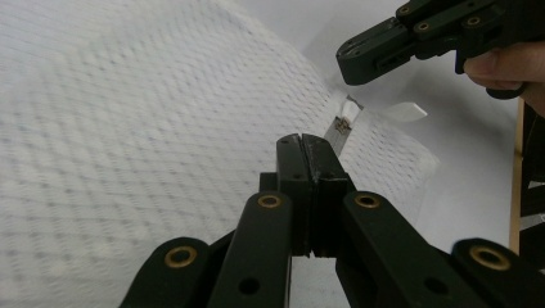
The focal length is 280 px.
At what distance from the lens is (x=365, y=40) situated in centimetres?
16.4

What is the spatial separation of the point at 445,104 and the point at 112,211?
0.821 ft

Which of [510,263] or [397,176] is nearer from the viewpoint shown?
[510,263]

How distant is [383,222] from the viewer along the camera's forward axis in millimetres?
64

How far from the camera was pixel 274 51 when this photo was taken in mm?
187

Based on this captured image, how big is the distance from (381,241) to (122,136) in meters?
0.121

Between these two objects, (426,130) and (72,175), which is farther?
(426,130)

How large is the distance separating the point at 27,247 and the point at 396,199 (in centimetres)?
18.3

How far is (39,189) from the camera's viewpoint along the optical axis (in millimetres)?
111

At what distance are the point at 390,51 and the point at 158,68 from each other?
5.07 inches

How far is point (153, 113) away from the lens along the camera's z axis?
0.140 m

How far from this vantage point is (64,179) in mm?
115

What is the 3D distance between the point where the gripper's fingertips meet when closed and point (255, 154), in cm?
4.5

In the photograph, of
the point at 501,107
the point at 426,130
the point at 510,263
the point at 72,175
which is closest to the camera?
the point at 510,263

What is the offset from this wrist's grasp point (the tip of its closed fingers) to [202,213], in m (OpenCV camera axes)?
(-0.042, 0.026, 0.018)

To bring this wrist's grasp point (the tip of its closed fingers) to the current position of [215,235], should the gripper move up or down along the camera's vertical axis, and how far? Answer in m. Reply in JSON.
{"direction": "down", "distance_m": 0.035}

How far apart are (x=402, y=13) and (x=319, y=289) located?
16.3 centimetres

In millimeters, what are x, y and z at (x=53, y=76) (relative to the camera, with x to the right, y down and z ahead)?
(-103, -37, 130)

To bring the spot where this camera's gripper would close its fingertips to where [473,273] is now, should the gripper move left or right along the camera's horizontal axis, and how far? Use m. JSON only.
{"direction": "right", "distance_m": 0.029}

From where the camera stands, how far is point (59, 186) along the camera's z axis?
0.114 m

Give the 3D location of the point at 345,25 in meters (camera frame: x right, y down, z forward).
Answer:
(0.059, -0.106, 0.228)

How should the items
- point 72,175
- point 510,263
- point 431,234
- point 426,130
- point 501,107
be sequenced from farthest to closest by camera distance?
1. point 501,107
2. point 426,130
3. point 431,234
4. point 72,175
5. point 510,263

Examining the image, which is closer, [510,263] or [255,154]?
[510,263]

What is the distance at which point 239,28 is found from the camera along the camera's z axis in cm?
18.4

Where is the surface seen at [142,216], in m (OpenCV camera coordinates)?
(-0.056, 0.027, 0.120)

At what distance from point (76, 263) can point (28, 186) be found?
0.120ft

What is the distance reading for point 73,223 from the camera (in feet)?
0.362
